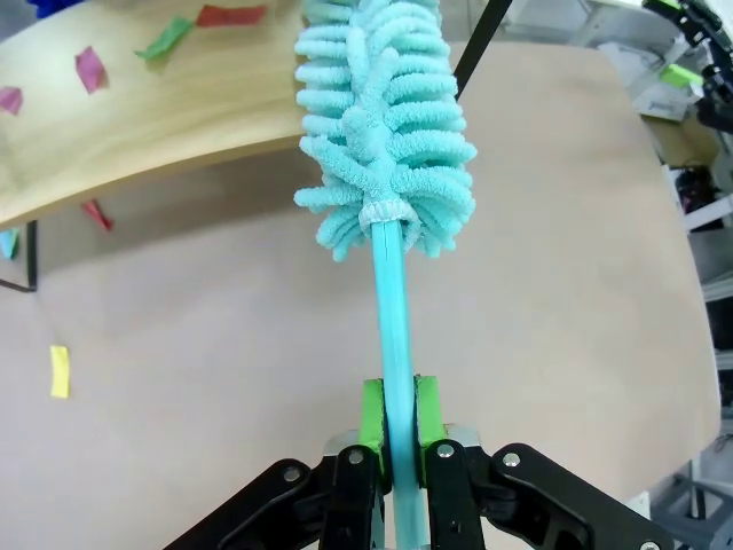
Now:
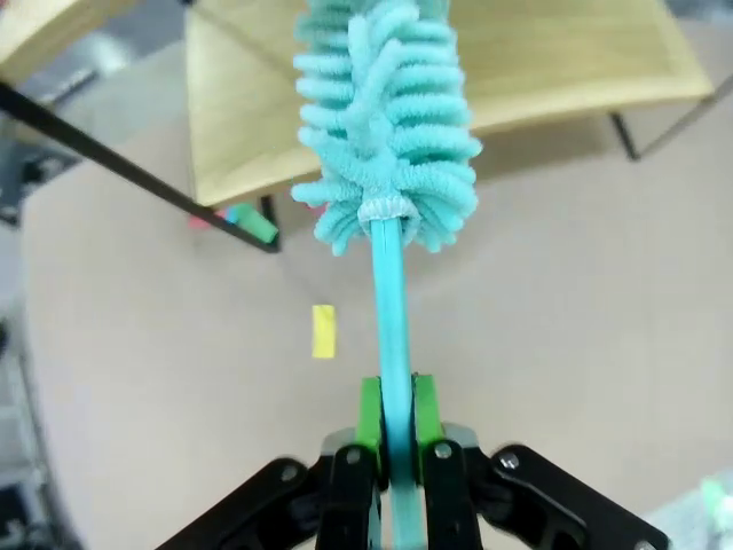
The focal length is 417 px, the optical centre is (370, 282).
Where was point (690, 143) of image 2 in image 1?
[484, 187]
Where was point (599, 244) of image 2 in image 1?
[335, 302]
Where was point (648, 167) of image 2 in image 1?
hidden
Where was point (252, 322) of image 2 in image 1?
[11, 356]
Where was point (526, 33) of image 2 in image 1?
[193, 76]
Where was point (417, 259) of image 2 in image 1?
[138, 309]
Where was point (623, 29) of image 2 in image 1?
hidden
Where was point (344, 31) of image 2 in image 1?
moved
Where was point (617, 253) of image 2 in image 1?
[358, 313]
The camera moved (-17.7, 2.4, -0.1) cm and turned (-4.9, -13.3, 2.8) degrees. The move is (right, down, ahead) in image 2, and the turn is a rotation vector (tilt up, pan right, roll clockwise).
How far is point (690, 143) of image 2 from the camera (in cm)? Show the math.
Match in image 1: (484, 187)
Lens distortion: too large to triangulate
Estimated depth: about 37.6 cm
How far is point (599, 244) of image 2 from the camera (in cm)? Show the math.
Match in image 1: (335, 302)
Lens distortion: too large to triangulate
Estimated depth: about 37.9 cm
